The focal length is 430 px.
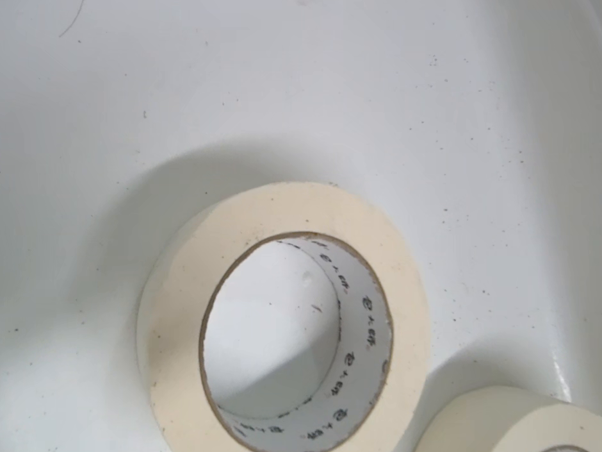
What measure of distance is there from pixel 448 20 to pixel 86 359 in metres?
0.228

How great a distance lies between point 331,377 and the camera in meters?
0.196

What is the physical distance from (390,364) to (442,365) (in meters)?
0.069

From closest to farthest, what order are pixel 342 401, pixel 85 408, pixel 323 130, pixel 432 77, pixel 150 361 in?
pixel 150 361 → pixel 85 408 → pixel 342 401 → pixel 323 130 → pixel 432 77

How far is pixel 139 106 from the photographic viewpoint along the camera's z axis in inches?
6.60

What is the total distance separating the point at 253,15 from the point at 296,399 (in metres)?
0.159

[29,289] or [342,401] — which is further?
[342,401]

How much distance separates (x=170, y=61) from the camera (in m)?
0.174

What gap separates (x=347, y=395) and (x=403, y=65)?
148 millimetres

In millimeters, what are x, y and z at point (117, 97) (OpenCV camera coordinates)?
(-73, -47, 164)

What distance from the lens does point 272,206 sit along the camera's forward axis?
15.4 centimetres

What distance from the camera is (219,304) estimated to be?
0.587 feet

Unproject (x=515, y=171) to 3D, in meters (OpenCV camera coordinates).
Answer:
(0.111, -0.026, 0.257)

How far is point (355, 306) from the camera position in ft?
0.624

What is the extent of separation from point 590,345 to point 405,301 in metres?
0.147

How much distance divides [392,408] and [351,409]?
0.015 metres

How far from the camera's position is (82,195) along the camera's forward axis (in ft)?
0.511

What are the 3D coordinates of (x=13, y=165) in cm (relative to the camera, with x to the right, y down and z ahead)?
(-10.6, -2.1, 14.5)

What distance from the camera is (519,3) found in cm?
26.5

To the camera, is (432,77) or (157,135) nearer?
(157,135)

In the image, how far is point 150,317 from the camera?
5.19 inches

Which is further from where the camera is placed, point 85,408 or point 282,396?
point 282,396

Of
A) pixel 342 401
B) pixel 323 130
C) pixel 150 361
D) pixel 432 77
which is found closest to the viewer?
pixel 150 361
